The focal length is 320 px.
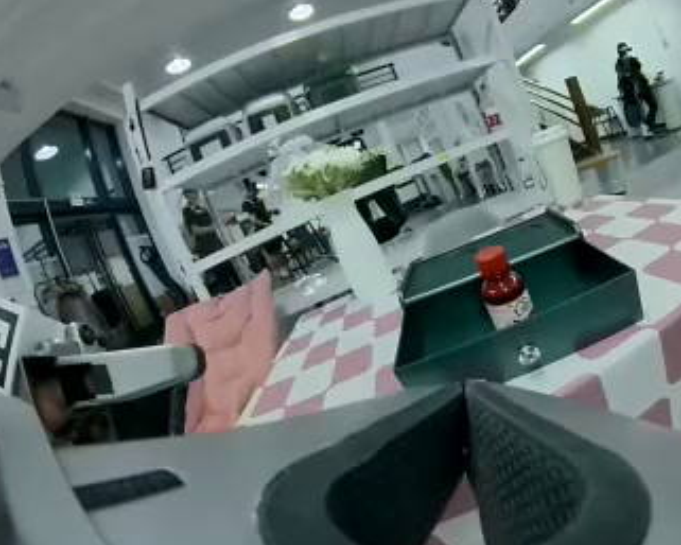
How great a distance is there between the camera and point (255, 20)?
5207 millimetres

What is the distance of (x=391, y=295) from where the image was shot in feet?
2.233

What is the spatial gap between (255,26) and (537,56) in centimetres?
546.1

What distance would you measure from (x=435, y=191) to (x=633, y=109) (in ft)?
13.101

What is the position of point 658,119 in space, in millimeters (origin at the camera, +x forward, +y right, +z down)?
(2772, 4484, -2227)

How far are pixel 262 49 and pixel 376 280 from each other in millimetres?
1457

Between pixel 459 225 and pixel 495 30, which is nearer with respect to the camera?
pixel 459 225

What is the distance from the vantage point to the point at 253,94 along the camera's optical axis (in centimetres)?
199.3

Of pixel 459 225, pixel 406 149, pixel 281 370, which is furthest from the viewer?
pixel 406 149

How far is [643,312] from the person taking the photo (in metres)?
0.216

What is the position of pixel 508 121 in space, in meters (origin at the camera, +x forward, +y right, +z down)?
(1.755, 1.047, -1.000)

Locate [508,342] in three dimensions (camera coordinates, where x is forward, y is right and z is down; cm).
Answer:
(25.4, 14.1, 6.6)

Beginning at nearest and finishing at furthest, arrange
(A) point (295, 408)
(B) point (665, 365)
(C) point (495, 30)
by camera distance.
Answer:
(B) point (665, 365) < (A) point (295, 408) < (C) point (495, 30)

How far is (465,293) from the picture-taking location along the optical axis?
374mm

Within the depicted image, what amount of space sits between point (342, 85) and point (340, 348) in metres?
1.513

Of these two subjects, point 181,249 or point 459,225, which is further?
point 181,249

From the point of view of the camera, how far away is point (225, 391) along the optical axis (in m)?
1.518

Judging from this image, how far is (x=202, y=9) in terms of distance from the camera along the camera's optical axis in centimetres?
199.0

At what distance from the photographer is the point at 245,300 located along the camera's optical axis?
63.65 inches

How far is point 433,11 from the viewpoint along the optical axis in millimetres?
1488

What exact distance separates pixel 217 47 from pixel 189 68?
26.39 inches

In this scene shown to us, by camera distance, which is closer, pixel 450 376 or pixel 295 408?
pixel 450 376

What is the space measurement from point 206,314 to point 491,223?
4.576 ft
